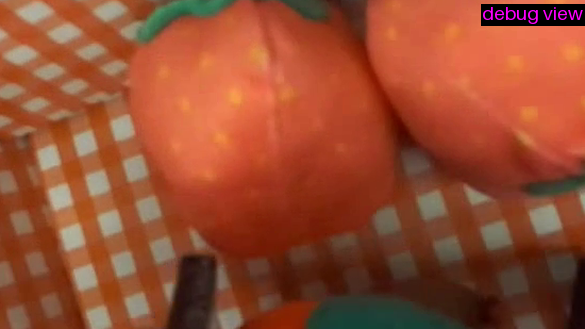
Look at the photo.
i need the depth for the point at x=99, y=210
about 8.1 in
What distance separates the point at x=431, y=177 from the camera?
about 7.2 in
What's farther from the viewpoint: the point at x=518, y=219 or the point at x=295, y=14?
the point at x=518, y=219
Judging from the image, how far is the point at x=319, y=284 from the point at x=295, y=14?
about 2.7 in
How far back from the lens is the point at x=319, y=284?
about 7.5 in
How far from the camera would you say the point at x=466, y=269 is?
about 7.2 in
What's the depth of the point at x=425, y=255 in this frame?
about 7.2 in
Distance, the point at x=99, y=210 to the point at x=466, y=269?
about 3.7 in
